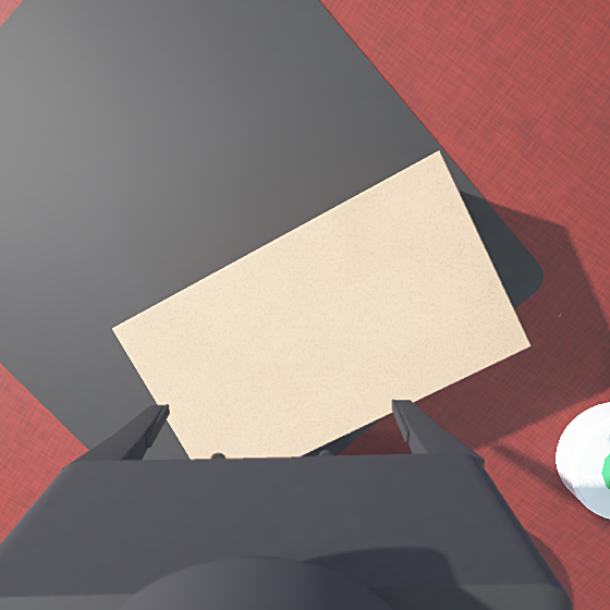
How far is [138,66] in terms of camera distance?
29.5 cm

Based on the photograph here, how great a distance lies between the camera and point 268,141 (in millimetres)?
299

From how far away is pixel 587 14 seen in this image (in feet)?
0.920

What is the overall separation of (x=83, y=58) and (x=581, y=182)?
376mm

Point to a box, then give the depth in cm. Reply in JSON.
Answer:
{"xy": [329, 324], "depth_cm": 23.9}

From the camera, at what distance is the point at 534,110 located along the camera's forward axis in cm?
29.1

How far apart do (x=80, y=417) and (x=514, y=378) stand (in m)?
0.357

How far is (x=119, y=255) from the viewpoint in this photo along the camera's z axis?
1.037ft

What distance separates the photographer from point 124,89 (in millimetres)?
298

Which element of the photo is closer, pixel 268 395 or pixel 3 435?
pixel 268 395

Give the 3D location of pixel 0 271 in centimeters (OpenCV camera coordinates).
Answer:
(-24.2, -2.6, 32.2)

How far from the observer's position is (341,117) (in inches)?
11.60

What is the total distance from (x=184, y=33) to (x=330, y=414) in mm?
284

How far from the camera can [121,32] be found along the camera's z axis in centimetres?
29.2

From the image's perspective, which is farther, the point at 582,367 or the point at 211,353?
the point at 582,367

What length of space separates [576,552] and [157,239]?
432 millimetres

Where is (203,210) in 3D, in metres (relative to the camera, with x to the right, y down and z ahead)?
(-0.078, -0.072, 0.309)
